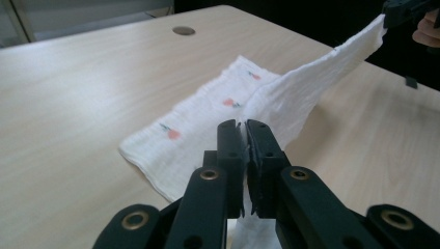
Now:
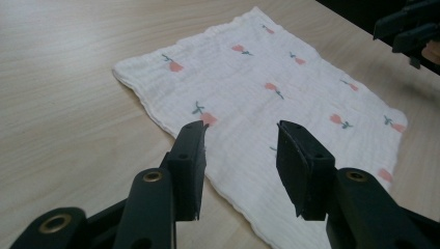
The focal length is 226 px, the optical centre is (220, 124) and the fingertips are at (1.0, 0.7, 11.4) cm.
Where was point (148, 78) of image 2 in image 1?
[150, 151]
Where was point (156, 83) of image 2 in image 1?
[157, 156]
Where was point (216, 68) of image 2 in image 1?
[210, 128]
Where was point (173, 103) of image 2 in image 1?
[175, 172]
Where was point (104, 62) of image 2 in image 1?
[110, 143]
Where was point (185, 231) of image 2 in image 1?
out of view
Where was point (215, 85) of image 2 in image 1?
[210, 146]
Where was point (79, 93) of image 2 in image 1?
[92, 178]
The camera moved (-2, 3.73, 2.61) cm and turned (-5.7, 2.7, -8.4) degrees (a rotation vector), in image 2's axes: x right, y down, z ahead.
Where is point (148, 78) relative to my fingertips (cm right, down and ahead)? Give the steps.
In image 1: (150, 151)
Lens distortion: small
Corrected for the turn = (150, 151) rotated by (5.7, -2.7, 8.4) degrees = (137, 117)
Parallax in y = 117 - 78 = 39 px
Pixels from centre = 117 - 124 = -7 px
Depth = (focal length × move down - pixels from centre × move ahead) / parallax = (226 × 3.73 - (-7) × 2.61) / 39 = (842.98 - (-18.27)) / 39 = 861.25 / 39 = 22.1 cm
Right of the camera = (x - centre x) × depth / focal length = (148 - 220) × 22.1 / 226 = -7.0 cm
Down from the camera = (y - centre y) × depth / focal length = (78 - 124) × 22.1 / 226 = -4.5 cm
Offset = (right, down, depth) - fingertips = (-7.0, -4.5, 22.1) - (1.0, 0.7, 11.4) = (-8.0, -5.2, 10.7) cm
If I closed now, would that point be between the fingertips? no
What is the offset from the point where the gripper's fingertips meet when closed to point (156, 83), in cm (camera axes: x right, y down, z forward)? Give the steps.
In image 1: (157, 156)
Lens distortion: small
Corrected for the turn = (157, 156) rotated by (5.7, -2.7, 8.4) degrees = (143, 123)
Parallax in y = 123 - 83 = 40 px
Pixels from centre = 123 - 124 = -1 px
Depth = (focal length × move down - pixels from centre × move ahead) / parallax = (226 × 3.73 - (-1) × 2.61) / 40 = (842.98 - (-2.61)) / 40 = 845.59 / 40 = 21.1 cm
Right of the camera = (x - centre x) × depth / focal length = (156 - 220) × 21.1 / 226 = -6.0 cm
Down from the camera = (y - centre y) × depth / focal length = (83 - 124) × 21.1 / 226 = -3.8 cm
Offset = (right, down, depth) - fingertips = (-6.0, -3.8, 21.1) - (1.0, 0.7, 11.4) = (-7.0, -4.5, 9.7) cm
If I closed now, would that point be between the fingertips? no
